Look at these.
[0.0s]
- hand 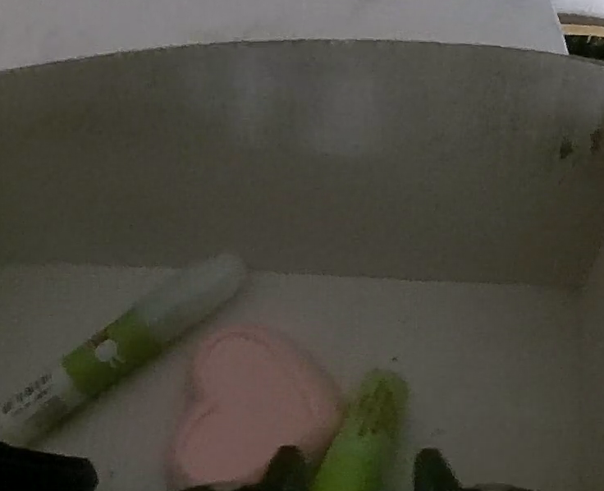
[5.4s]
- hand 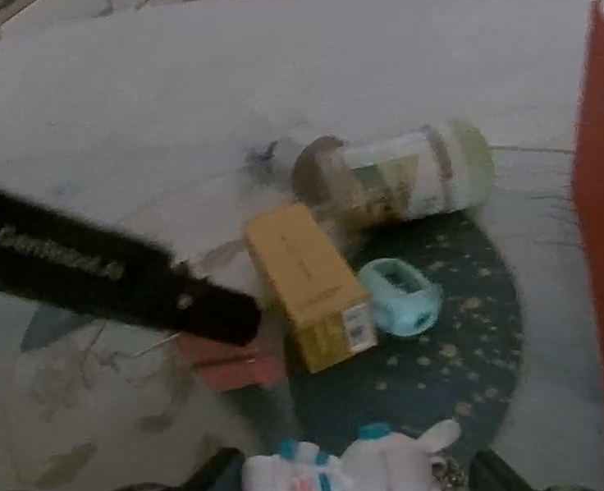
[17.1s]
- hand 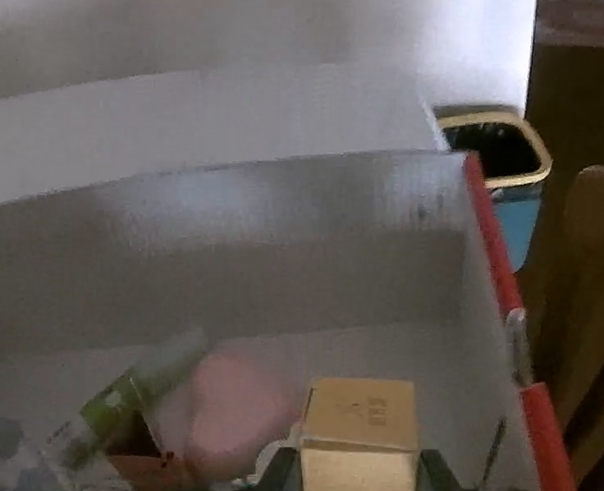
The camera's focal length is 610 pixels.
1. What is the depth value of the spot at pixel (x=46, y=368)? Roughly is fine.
312 mm
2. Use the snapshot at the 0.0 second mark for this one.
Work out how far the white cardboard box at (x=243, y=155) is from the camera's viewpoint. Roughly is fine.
190 mm
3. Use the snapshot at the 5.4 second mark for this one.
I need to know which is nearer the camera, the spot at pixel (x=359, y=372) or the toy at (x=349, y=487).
The toy at (x=349, y=487)
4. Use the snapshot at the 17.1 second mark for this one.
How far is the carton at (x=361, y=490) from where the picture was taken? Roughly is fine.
120 mm
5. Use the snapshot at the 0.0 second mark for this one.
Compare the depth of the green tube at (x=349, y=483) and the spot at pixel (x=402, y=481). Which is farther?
The spot at pixel (x=402, y=481)
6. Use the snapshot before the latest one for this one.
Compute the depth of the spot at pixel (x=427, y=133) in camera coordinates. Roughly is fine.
276 mm
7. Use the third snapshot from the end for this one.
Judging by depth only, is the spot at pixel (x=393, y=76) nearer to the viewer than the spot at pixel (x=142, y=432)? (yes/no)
Yes
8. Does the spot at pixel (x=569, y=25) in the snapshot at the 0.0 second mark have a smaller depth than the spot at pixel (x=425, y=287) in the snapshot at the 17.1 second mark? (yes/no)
No
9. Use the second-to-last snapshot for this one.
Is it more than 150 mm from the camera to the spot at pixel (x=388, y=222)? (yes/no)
Yes
